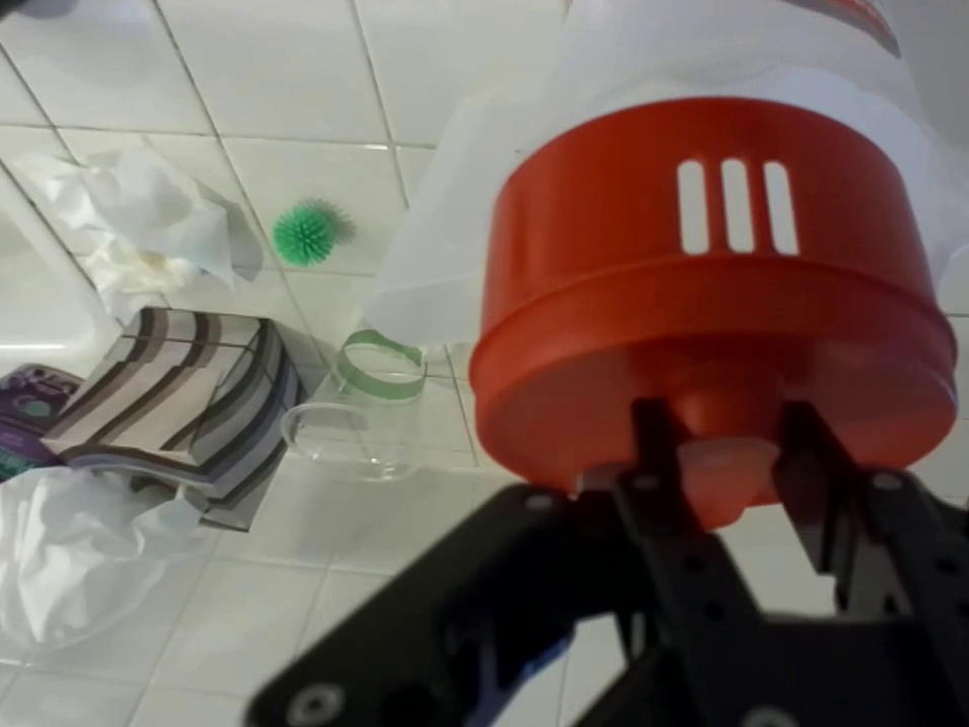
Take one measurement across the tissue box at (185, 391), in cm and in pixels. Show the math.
Actual size ≈ 13.4 cm
Opposite edges: (150, 477), (217, 314)
Size in the image = √((217 − 150)² + (477 − 314)²) = 176 px
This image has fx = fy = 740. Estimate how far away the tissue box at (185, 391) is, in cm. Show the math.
Depth = focal length × actual size / size in the image = 740 × 13.4 / 176 = 56.3 cm
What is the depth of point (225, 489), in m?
0.548
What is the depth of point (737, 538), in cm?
67.4
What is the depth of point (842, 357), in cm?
14.6
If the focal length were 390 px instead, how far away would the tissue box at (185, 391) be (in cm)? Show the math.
Depth = focal length × actual size / size in the image = 390 × 13.4 / 176 = 29.7 cm
